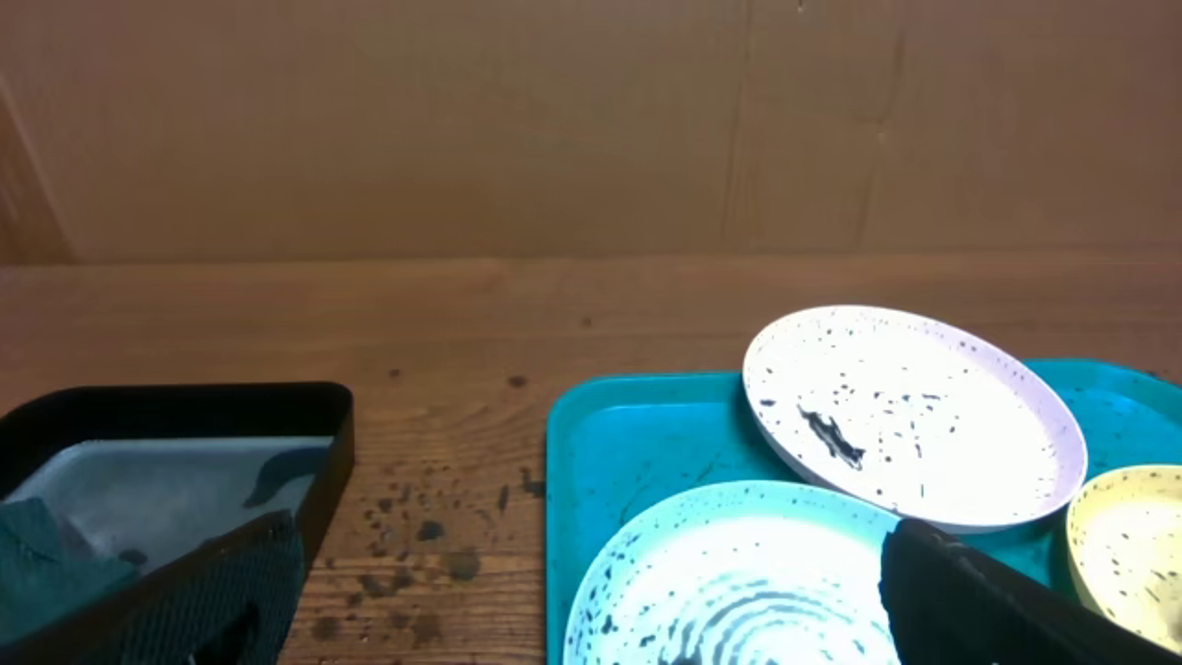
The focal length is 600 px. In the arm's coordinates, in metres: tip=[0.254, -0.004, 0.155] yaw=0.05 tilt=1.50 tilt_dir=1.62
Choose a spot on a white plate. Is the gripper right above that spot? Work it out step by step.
White plate: pixel (913, 422)
Spot straight below the gripper: below the picture
Offset right in the picture: about 0.195 m
Offset up in the picture: about 0.221 m
Picture right, in the arm's axes = (cos(yaw), sin(yaw)) = (cos(0.05), sin(0.05)) = (0.999, 0.050)
Picture up, in the arm's axes = (-sin(yaw), cos(yaw)) = (-0.050, 0.999)
Move = offset right * picture right + offset up * picture up = 0.195 * (0.999, 0.050) + 0.221 * (-0.050, 0.999) = (0.184, 0.231) m
Target = tip + move = (0.254, -0.004) + (0.184, 0.231) = (0.438, 0.227) m
Distance to move = sqrt(0.184^2 + 0.231^2) = 0.295 m
Lined up (within 0.02 m)? 0.295 >= 0.02, so no
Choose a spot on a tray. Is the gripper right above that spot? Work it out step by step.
Tray: pixel (651, 433)
Spot straight below the gripper: below the picture
Offset right in the picture: about 0.038 m
Offset up in the picture: about 0.223 m
Picture right, in the arm's axes = (cos(yaw), sin(yaw)) = (cos(0.05), sin(0.05)) = (0.999, 0.050)
Picture up, in the arm's axes = (-sin(yaw), cos(yaw)) = (-0.050, 0.999)
Move = offset right * picture right + offset up * picture up = 0.038 * (0.999, 0.050) + 0.223 * (-0.050, 0.999) = (0.027, 0.225) m
Target = tip + move = (0.254, -0.004) + (0.027, 0.225) = (0.281, 0.221) m
Distance to move = sqrt(0.027^2 + 0.225^2) = 0.227 m
Lined up (within 0.02 m)? 0.227 >= 0.02, so no
